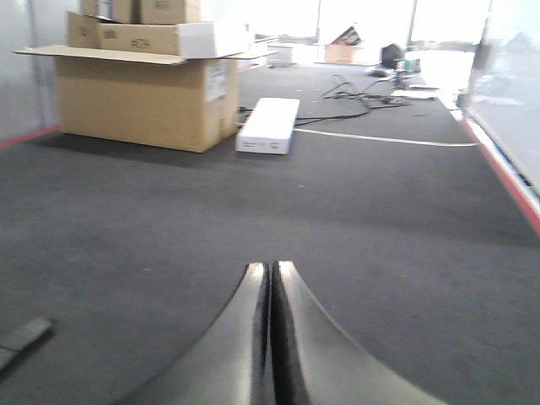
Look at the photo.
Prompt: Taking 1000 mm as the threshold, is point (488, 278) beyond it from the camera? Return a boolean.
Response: false

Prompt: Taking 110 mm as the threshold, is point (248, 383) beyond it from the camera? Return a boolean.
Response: false

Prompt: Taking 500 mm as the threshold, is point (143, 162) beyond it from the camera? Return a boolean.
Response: true

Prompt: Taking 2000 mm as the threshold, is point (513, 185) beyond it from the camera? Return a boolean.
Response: false

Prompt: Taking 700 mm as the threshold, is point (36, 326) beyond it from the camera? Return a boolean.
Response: false

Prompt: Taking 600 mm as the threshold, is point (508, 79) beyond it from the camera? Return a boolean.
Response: true

